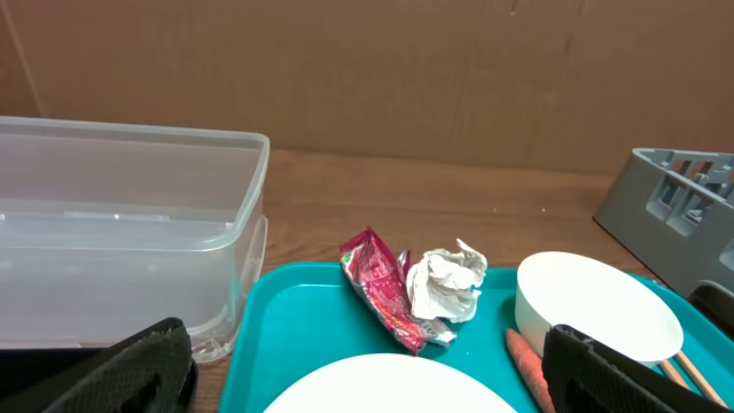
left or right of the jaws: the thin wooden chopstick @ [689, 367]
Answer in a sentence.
I'm going with right.
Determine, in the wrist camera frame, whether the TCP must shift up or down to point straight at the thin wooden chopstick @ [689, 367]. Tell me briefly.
In the picture, down.
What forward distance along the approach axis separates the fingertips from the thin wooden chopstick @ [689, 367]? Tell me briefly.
Close to 13.7 cm.
